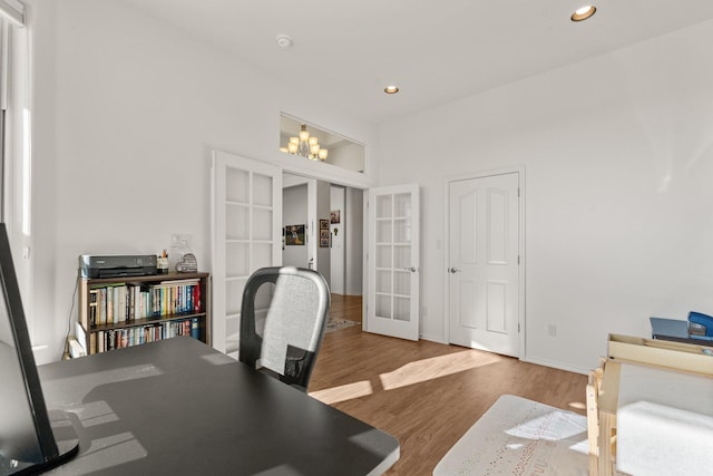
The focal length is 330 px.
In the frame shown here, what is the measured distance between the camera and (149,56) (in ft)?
8.50

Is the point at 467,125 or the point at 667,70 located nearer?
the point at 667,70

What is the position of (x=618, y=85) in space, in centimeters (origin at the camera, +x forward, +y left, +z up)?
(304, -244, 142)

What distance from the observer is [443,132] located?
4219mm

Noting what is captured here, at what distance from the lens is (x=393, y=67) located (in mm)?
3340

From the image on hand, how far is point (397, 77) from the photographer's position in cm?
355

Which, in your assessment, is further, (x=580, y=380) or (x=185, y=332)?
(x=580, y=380)

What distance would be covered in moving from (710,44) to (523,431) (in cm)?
341

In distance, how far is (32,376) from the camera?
1.82 feet

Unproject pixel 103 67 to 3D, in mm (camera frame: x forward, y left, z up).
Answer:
(2348, 1819, 1224)

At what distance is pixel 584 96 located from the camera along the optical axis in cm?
322

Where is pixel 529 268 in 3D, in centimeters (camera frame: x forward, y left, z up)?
(352, -186, -32)

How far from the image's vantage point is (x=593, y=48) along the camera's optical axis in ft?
9.91

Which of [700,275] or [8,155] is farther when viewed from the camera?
[700,275]

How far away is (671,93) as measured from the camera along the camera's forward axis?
2828mm

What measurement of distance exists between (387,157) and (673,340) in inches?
142

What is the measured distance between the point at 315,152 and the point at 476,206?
2.05 m

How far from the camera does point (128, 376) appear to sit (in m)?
1.05

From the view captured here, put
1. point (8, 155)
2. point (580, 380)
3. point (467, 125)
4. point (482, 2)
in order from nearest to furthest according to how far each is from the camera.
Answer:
1. point (8, 155)
2. point (482, 2)
3. point (580, 380)
4. point (467, 125)

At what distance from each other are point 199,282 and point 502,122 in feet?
11.7

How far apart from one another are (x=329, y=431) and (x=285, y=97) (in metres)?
3.58

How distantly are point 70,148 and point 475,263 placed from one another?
387 centimetres

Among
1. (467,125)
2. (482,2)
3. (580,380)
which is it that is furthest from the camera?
(467,125)
